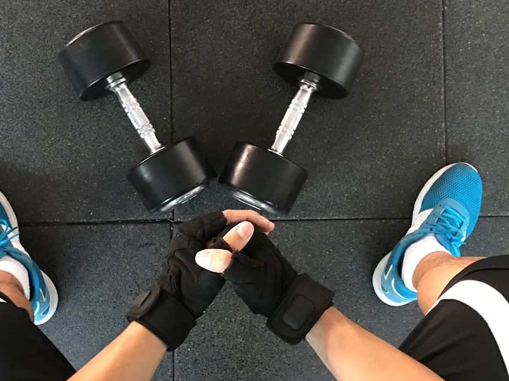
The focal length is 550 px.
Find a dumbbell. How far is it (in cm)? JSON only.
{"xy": [112, 74], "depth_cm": 88.2}
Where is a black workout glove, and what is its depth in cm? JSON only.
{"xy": [181, 283], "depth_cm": 77.4}
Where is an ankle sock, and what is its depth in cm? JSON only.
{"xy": [417, 257], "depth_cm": 93.2}
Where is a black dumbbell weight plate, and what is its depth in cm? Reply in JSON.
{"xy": [102, 59], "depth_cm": 86.2}
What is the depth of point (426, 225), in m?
0.958
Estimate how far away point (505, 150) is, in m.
1.016
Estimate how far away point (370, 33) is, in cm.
100.5
